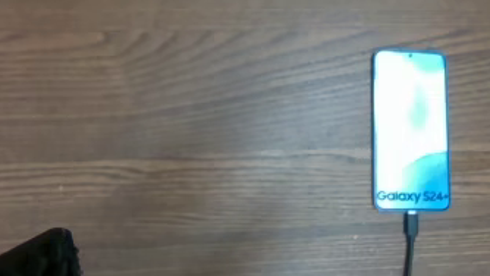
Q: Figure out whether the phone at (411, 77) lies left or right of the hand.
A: right
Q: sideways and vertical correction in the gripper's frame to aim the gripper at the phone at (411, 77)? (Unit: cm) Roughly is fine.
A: right: 10, then down: 13
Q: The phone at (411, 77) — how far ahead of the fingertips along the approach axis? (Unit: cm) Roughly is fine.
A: 36
